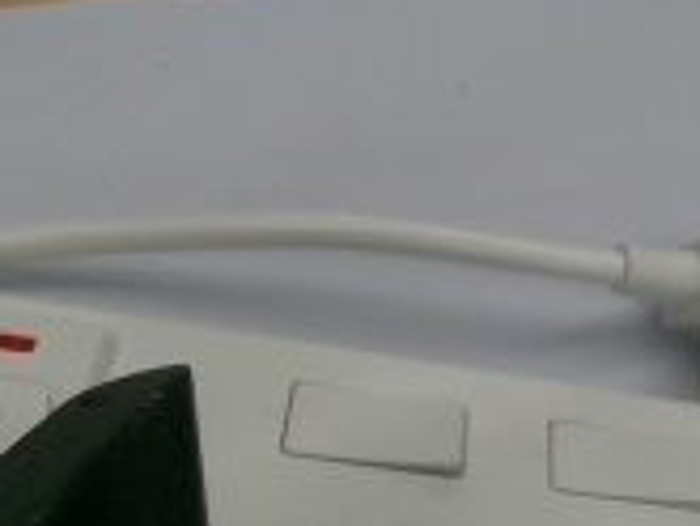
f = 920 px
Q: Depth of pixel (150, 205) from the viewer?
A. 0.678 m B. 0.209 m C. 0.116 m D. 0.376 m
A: B. 0.209 m
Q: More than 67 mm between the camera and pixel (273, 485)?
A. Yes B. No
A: A. Yes
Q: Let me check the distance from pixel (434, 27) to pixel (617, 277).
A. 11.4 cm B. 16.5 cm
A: A. 11.4 cm
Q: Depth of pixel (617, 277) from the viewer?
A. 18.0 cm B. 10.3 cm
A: A. 18.0 cm
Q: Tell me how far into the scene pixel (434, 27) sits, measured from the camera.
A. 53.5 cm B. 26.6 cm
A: B. 26.6 cm
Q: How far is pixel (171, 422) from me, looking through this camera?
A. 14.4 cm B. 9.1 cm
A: B. 9.1 cm
